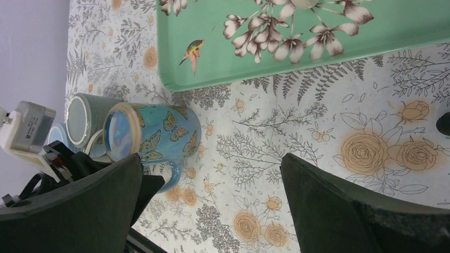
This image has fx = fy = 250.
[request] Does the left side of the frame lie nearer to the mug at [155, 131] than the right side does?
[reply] yes
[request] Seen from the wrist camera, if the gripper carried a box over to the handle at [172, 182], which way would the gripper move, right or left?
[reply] left
